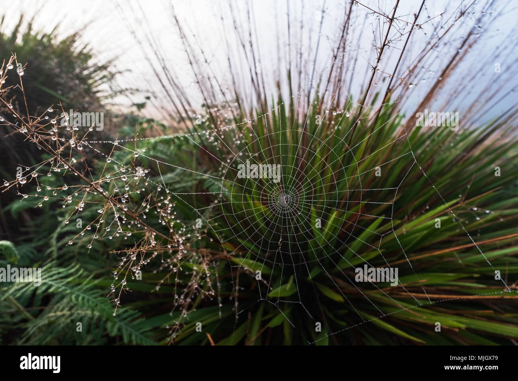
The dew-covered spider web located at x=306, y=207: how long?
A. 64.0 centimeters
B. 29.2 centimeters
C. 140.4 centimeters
A
